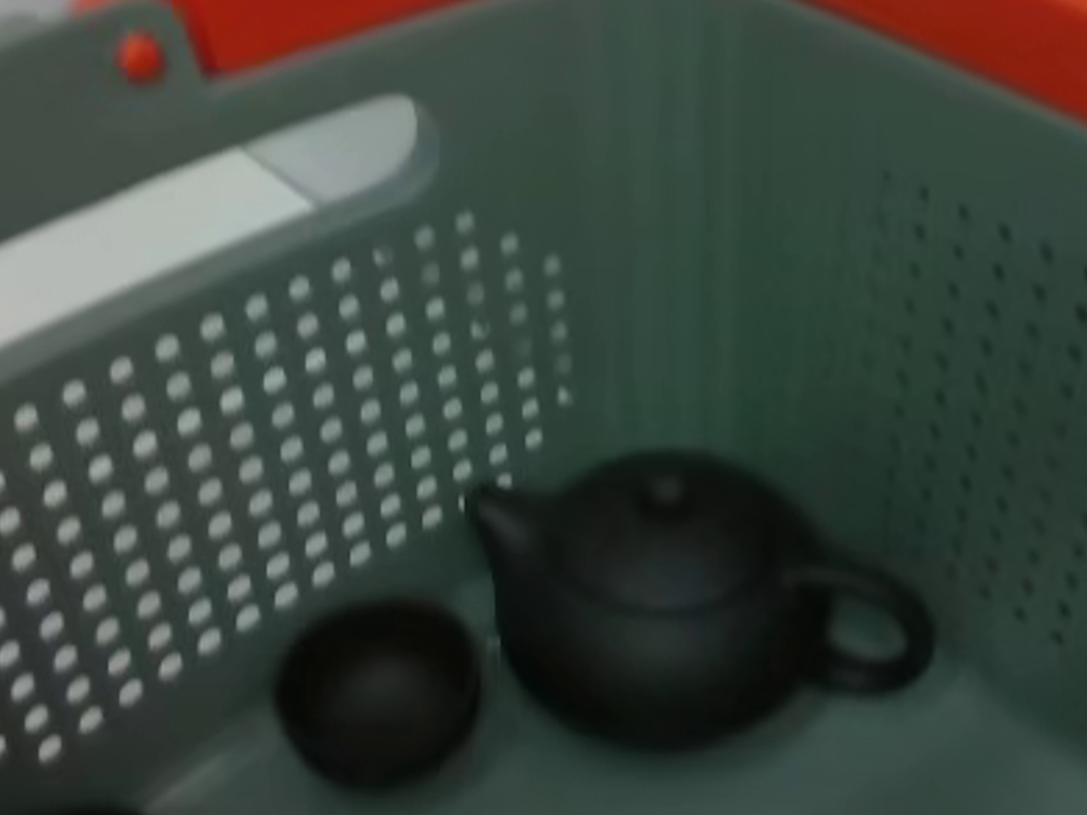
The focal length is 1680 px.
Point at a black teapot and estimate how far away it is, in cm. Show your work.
Position in the image: (665, 591)
Edge pixels: (502, 634), (839, 563)
Size in pixels = √((839 - 502)² + (634 - 563)²) = 344 px
Physical size ≈ 8.5 cm
Distance from the camera = focal length × physical size / size in pixels = 1680 × 8.5 / 344 = 41.5 cm
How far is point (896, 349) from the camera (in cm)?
39.1
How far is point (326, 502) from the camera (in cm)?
40.5
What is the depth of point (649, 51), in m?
0.38
